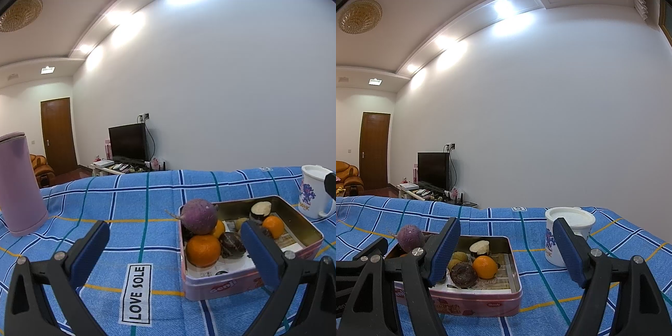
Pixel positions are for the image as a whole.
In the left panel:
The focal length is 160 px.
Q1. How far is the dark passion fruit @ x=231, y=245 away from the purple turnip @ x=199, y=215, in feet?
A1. 0.2

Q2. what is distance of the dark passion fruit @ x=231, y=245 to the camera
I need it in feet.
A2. 0.6

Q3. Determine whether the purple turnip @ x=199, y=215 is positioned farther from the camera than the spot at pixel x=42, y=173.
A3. no

